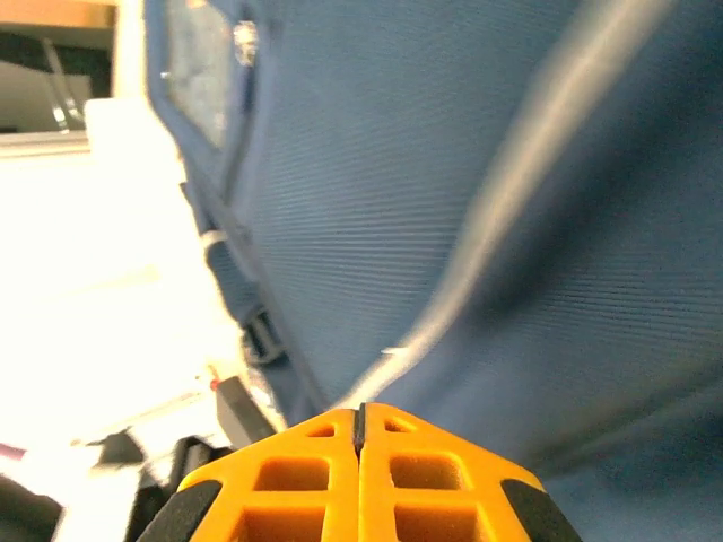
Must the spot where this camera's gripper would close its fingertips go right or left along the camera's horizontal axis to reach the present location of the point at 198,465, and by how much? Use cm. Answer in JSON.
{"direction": "left", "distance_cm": 8.5}

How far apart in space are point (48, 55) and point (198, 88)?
9.277ft

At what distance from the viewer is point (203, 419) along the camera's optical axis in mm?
741

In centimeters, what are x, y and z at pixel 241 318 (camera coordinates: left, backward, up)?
(6.8, -25.8, -2.9)

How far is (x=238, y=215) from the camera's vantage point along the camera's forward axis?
0.249m

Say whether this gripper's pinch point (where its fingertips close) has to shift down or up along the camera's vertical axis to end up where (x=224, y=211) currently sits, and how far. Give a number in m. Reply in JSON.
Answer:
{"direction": "up", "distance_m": 0.068}

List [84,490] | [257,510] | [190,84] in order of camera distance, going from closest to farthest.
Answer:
[257,510]
[84,490]
[190,84]

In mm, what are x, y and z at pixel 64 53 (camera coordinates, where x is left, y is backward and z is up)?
(1593, -2390, 1164)

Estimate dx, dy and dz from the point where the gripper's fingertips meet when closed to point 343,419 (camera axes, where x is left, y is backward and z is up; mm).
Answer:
(3, 10, 5)

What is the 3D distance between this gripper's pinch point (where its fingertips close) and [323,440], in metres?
0.021

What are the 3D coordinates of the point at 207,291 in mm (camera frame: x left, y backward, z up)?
(182, -533, -28)

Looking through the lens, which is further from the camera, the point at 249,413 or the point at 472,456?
the point at 249,413

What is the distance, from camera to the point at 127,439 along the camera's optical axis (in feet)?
0.587

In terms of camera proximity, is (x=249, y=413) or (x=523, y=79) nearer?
(x=523, y=79)

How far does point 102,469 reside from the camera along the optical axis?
16.9 cm

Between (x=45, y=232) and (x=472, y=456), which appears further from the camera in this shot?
(x=45, y=232)

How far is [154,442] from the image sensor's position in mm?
696

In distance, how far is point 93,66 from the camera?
2.494 metres

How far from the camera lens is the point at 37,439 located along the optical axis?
62.4 centimetres

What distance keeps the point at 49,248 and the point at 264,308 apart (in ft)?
2.079

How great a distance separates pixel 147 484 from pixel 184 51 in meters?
0.239

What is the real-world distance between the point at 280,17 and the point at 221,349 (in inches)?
17.32

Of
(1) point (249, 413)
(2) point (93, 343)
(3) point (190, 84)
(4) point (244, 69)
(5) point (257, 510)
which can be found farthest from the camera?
(2) point (93, 343)

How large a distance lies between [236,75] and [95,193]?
0.661 meters

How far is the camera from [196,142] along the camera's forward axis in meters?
0.288

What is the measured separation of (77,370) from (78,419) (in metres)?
0.072

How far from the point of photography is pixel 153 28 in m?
0.298
